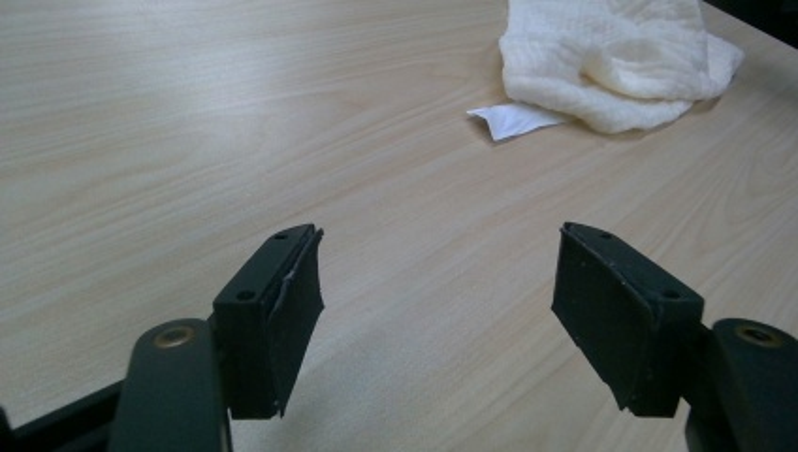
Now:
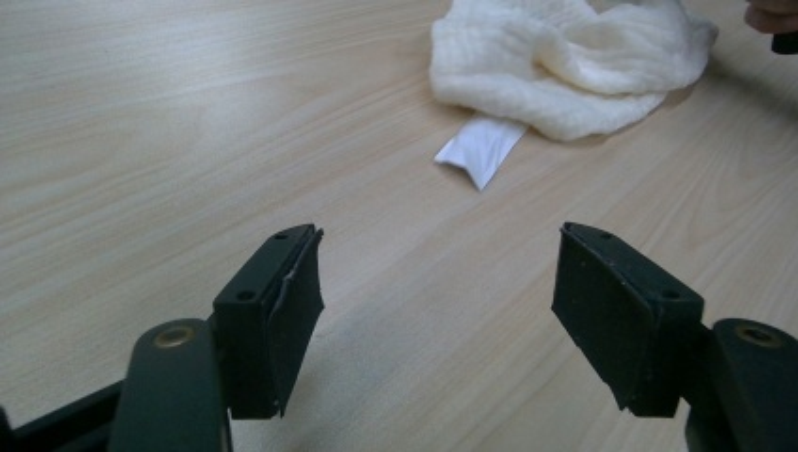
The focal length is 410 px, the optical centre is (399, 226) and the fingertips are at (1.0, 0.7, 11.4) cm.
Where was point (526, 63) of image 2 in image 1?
[575, 72]
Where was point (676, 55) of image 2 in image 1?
[702, 71]
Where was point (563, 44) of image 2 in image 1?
[607, 57]
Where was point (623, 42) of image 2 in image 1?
[659, 55]
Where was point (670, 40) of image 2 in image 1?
[698, 58]
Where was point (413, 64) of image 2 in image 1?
[448, 85]
